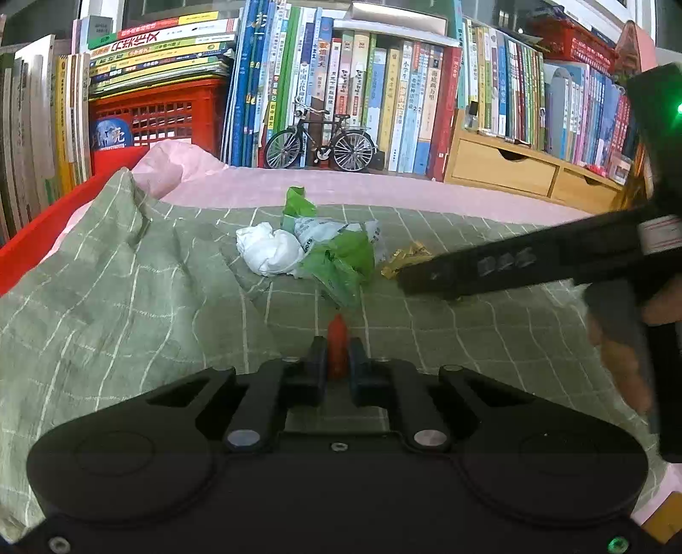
- i wonder if the crumpled white paper seen at x=268, y=249 is wider than 3cm
Return a boolean.
- true
- From this vantage point, how far off is the green checked cloth seen at x=127, y=298 in cm?
- 16cm
- What is the distance between the camera and the model bicycle seen at x=320, y=142 in cm?
- 46cm
- Depth comparison between the crumpled white paper seen at x=268, y=249 and the red crate seen at x=162, y=114: which is farther?
- the red crate
